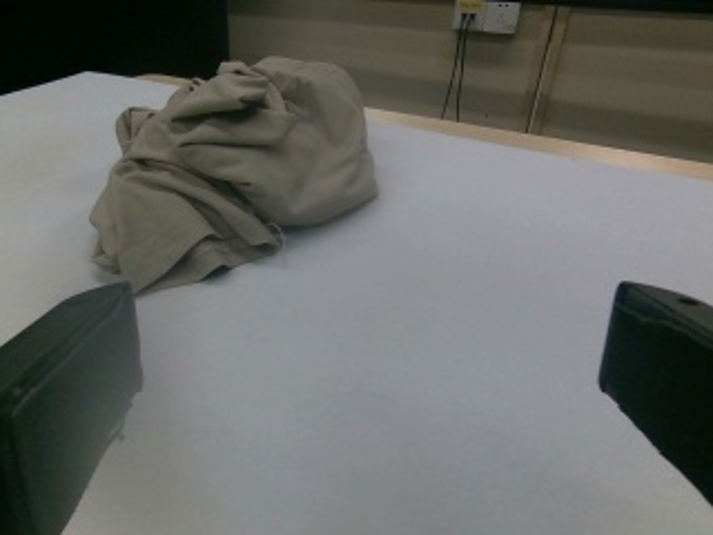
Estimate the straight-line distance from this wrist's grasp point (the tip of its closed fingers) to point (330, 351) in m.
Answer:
0.109

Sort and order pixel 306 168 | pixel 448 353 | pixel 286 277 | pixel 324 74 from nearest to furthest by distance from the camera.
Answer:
pixel 448 353
pixel 286 277
pixel 306 168
pixel 324 74

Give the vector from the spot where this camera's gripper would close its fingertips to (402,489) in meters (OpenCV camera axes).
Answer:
(0.014, 0.068, 0.052)

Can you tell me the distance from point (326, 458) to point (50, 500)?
0.403 feet

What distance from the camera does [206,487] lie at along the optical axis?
16.0 centimetres

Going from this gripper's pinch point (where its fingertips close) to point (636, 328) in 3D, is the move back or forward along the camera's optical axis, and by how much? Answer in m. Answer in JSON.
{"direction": "back", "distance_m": 0.026}

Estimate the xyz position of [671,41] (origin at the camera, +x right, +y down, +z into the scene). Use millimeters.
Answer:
(795, -573, 1272)

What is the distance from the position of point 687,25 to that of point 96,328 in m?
1.575

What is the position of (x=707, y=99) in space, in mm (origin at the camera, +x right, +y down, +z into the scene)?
(909, -438, 1312)

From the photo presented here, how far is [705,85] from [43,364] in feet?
5.325

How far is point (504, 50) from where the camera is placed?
1390 millimetres

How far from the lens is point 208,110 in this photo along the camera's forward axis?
0.859 feet

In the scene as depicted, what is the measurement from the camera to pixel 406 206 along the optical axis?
0.331 meters

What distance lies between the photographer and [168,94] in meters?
0.531

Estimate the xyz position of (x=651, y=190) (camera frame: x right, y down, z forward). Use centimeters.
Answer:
(21.5, -5.6, 36.7)

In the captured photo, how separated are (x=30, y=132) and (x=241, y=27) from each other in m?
1.376

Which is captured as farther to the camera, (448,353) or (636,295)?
(448,353)

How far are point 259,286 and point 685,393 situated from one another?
202mm

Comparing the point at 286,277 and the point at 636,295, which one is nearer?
the point at 636,295

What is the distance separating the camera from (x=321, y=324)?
23.1 cm

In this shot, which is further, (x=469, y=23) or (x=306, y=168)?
(x=469, y=23)

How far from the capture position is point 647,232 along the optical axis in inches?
12.40

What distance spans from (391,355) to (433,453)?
0.050 meters

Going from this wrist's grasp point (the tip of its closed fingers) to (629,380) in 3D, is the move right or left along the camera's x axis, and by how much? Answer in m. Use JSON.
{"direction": "right", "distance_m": 0.047}

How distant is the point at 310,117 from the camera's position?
33.5 cm

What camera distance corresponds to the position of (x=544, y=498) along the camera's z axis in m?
0.165

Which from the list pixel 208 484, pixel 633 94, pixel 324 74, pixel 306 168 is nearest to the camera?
pixel 208 484
